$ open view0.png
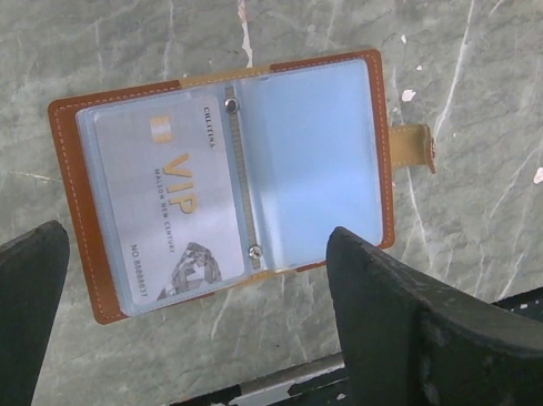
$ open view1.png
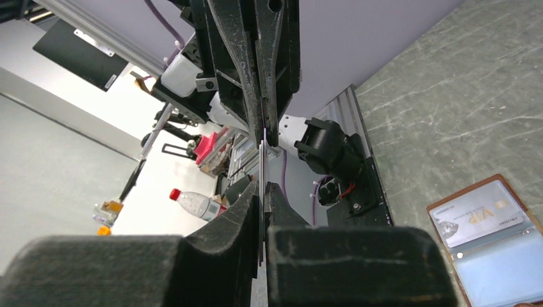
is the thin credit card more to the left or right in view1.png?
right
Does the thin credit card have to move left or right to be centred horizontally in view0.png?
right
